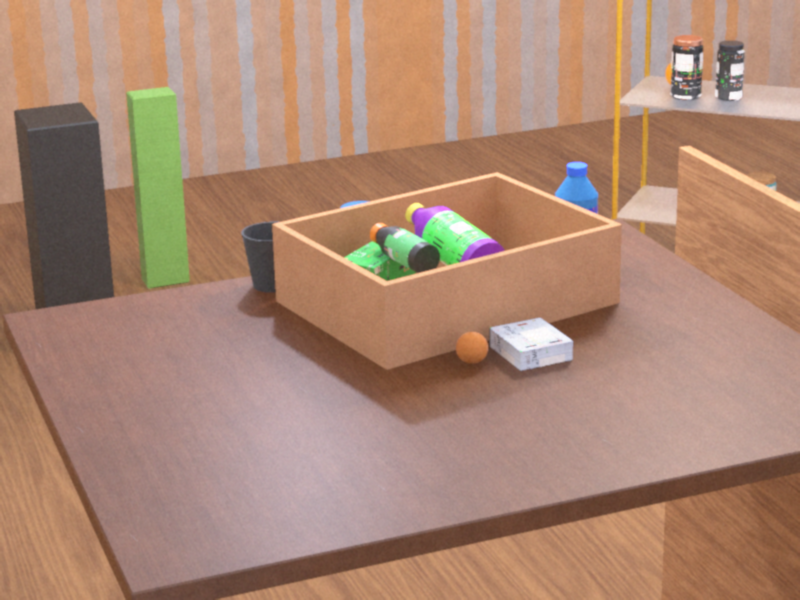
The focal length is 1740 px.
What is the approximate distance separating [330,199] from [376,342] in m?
3.390

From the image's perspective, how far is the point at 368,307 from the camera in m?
2.327

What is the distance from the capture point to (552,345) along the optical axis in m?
2.316

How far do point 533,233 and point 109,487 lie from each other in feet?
2.884

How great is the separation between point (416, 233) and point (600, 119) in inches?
161.47

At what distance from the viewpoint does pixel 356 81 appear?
19.847 ft

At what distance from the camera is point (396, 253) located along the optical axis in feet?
8.020

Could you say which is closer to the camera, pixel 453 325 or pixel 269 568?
pixel 269 568

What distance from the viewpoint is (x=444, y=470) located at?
80.79 inches

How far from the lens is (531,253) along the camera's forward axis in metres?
2.400

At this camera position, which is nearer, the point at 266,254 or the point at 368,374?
the point at 368,374

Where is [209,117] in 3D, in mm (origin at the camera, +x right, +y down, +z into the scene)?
(-643, -616, 5892)

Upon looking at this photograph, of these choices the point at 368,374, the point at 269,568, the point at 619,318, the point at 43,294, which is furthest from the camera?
the point at 43,294

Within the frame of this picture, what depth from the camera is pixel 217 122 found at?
19.386ft

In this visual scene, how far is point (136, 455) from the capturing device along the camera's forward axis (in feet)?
6.909

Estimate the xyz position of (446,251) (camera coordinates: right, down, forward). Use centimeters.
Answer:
(6.4, -6.7, 241.6)

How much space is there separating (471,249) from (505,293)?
78mm
